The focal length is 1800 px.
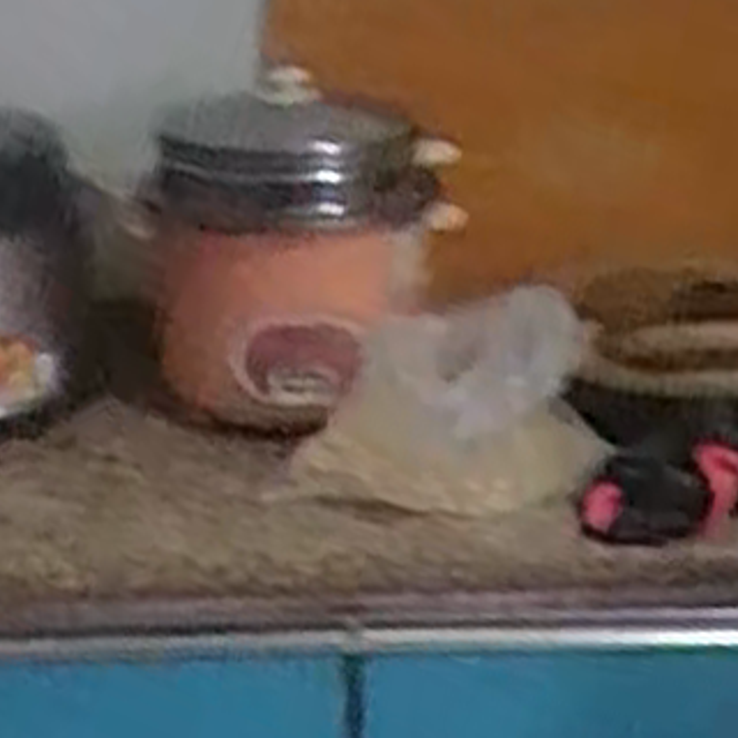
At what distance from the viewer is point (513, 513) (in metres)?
1.47

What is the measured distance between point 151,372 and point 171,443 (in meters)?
0.16

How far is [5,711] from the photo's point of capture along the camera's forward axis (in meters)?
1.69

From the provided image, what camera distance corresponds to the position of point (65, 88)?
1563mm

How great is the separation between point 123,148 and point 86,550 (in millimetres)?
343

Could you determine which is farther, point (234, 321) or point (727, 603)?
point (234, 321)

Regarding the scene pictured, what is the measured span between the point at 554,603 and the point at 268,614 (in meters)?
0.24

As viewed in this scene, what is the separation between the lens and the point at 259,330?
1.60 metres

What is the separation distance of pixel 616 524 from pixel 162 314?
46.6 cm

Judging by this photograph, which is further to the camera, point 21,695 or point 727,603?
point 21,695

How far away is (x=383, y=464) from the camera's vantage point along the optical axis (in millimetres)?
1470

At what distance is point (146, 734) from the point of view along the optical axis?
165.5 cm

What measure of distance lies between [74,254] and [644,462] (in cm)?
56.3

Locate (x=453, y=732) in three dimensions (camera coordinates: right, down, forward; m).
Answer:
(0.073, 0.316, 1.550)

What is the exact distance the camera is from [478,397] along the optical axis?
1422 mm

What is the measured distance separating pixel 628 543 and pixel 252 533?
0.31 metres

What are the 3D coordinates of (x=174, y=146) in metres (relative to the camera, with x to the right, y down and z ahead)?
(-0.162, -0.184, 1.517)

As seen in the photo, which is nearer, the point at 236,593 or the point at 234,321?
the point at 236,593

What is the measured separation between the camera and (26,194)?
165.4cm

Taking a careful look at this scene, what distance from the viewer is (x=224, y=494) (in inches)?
59.32

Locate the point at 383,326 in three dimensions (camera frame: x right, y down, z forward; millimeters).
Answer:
(12, -34, 1462)
